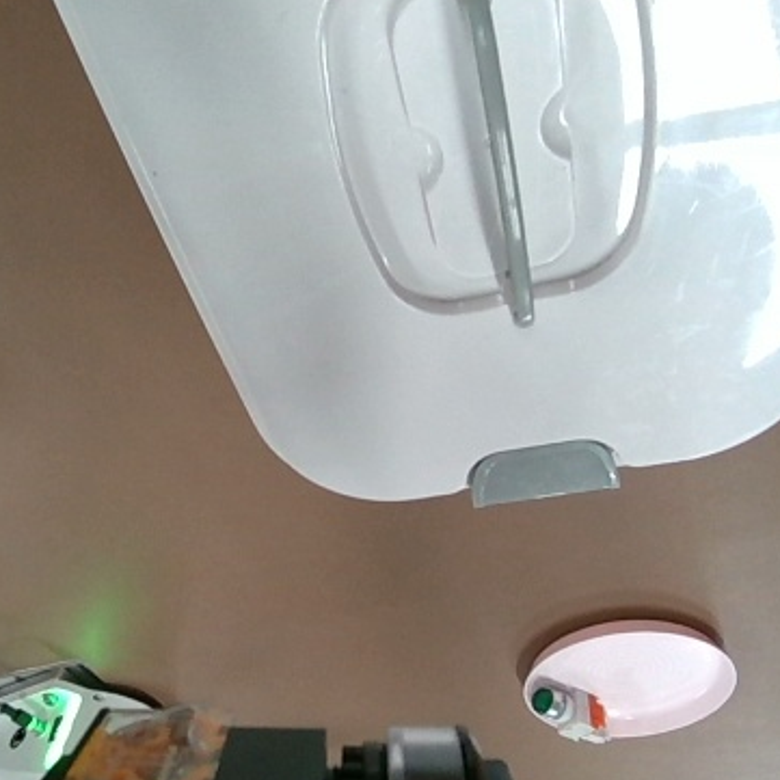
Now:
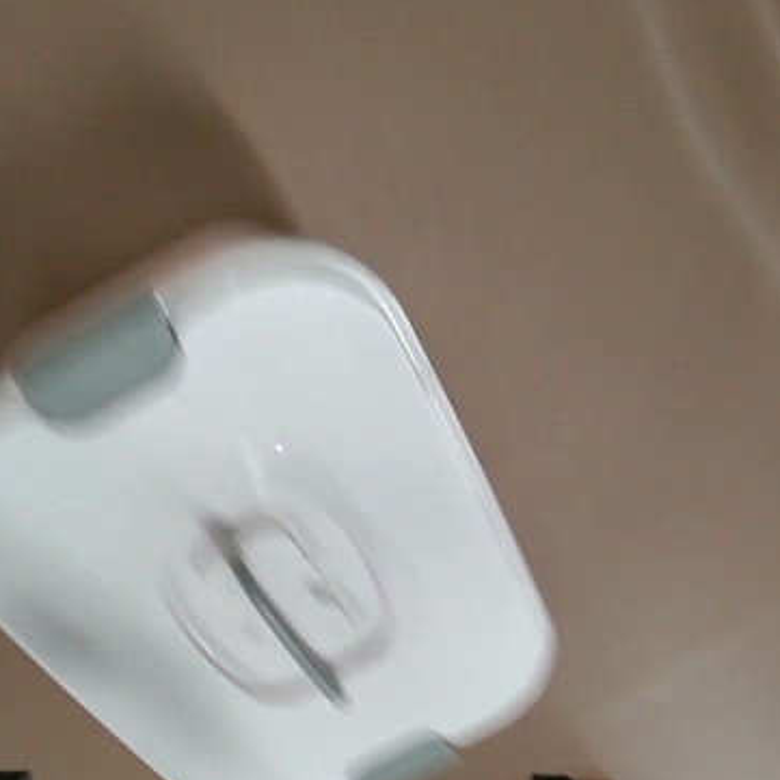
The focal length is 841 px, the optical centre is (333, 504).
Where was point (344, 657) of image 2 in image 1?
[546, 280]
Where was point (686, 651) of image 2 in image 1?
out of view
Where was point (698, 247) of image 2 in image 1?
out of view
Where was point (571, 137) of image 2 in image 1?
out of view
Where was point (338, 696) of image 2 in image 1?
[509, 338]
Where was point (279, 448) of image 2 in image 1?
out of view
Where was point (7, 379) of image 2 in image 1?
out of view
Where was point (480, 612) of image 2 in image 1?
[765, 274]
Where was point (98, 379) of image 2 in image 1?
out of view
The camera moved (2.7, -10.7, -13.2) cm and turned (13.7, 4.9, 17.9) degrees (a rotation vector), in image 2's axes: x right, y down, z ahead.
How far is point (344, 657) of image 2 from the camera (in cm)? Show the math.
Same point in image 1: (546, 280)
Lens distortion: small
With the camera's turn undone = (546, 280) rotated by (-13.7, -4.9, -17.9) degrees = (421, 445)
Parallax in y = 445 - 657 = -212 px
Pixels from centre = 445 - 504 = -59 px
Depth = (focal length * move down - pixels from centre * move ahead) / parallax = (841 * (-10.7) - (-59) * (-13.2)) / (-212) = (-8998.7 - 778.8) / (-212) = -9777.5 / (-212) = 46.1 cm
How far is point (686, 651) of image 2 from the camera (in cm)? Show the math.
Same point in image 1: out of view, so can't triangulate
Estimated depth ~ 75.1 cm
